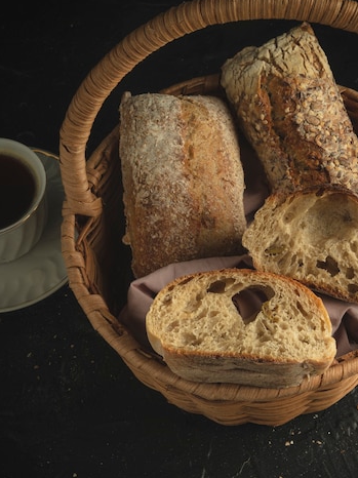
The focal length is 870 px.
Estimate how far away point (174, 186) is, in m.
0.544
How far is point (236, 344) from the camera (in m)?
0.476
